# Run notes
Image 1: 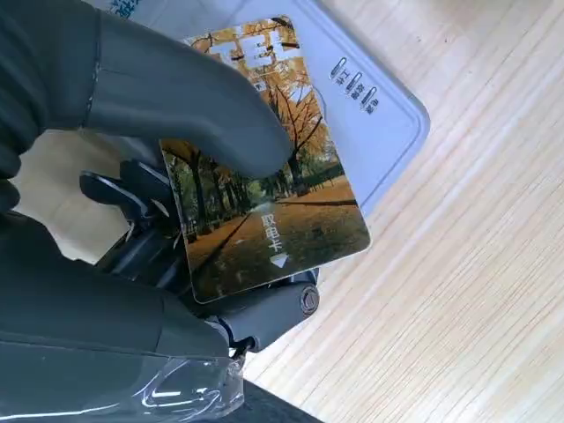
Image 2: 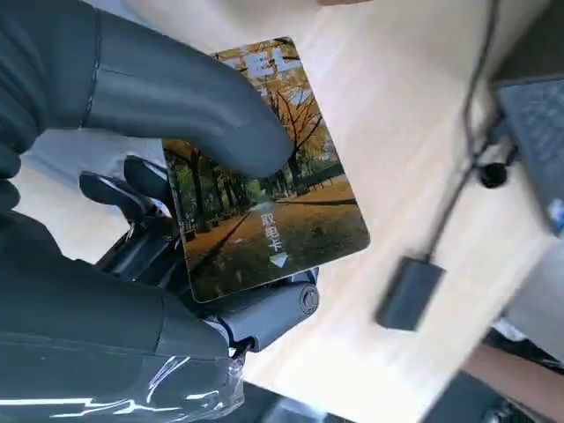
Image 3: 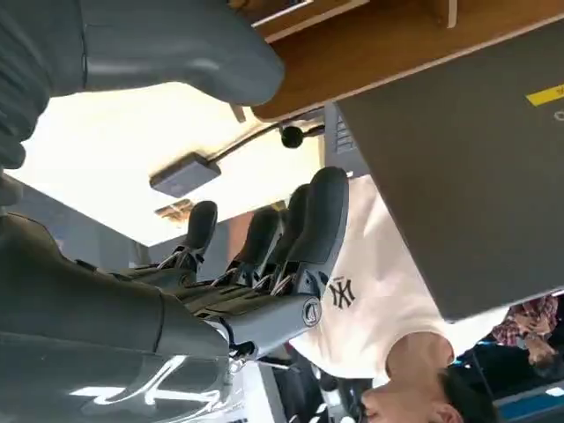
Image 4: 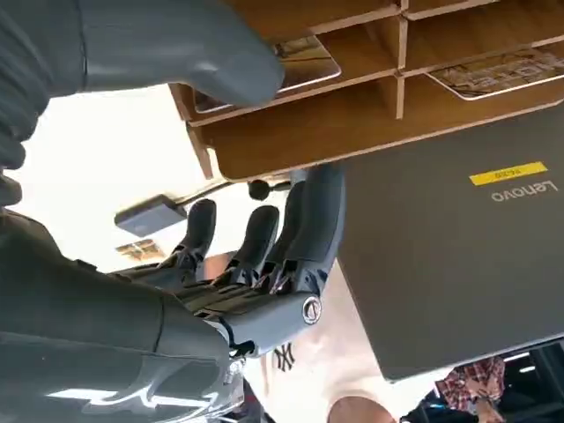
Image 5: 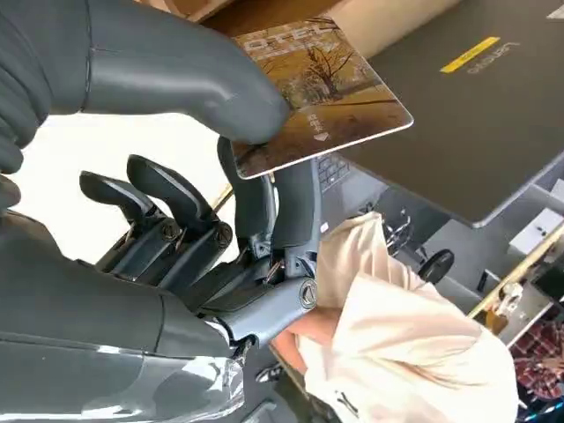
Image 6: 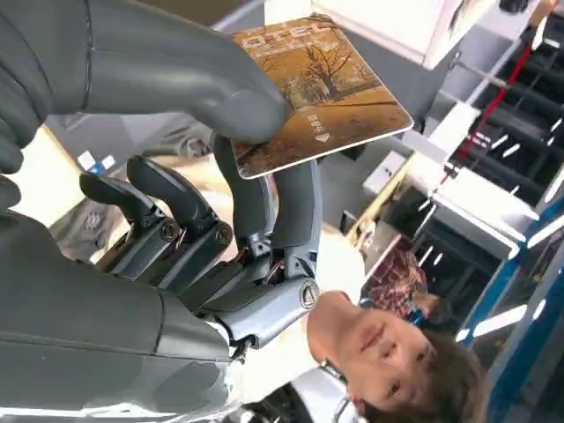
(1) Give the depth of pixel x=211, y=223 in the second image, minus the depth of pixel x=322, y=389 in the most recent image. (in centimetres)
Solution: -165.4 cm
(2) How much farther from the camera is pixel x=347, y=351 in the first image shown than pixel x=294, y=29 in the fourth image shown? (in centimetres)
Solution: 4.0 cm
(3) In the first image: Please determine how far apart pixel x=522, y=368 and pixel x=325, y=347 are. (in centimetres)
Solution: About 13.3 cm
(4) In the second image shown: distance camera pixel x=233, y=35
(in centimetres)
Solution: About 21.0 cm
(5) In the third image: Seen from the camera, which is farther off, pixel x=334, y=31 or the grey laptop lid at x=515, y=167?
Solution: The grey laptop lid at x=515, y=167
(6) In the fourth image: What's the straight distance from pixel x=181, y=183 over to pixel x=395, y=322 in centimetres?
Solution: About 27.0 cm
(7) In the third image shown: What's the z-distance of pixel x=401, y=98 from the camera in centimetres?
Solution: About 34.1 cm
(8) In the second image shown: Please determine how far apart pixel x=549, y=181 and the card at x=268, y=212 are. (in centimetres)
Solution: About 40.3 cm
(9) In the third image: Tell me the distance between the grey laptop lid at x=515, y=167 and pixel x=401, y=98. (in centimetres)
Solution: About 11.2 cm
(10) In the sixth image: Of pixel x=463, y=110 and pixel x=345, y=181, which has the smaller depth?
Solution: Pixel x=345, y=181
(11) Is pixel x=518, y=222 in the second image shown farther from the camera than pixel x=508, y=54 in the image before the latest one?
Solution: Yes
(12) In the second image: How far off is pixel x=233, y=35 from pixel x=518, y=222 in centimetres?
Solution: About 38.2 cm
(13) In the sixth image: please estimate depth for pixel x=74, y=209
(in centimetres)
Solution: About 54.7 cm
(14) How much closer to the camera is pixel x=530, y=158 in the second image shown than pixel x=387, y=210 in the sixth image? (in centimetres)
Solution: 297.0 cm
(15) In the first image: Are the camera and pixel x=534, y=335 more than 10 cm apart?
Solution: Yes
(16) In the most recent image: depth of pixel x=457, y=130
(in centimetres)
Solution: About 569.1 cm
